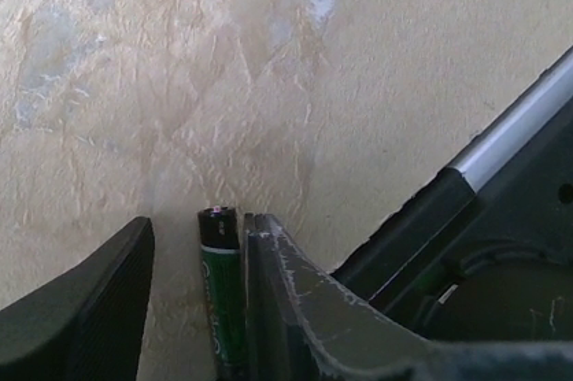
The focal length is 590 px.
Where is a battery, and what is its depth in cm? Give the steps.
Pixel: (214, 218)
Edges: (216, 207), (231, 379)
Apparent size = sqrt((231 - 216)^2 + (379 - 207)^2) = 173 px
Actual size: about 4.5 cm
Distance from the camera = focal length * actual size / apparent size = 590 * 4.5 / 173 = 15.3 cm
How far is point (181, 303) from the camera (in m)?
0.155
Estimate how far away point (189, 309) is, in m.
0.156
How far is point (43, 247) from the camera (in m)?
0.146
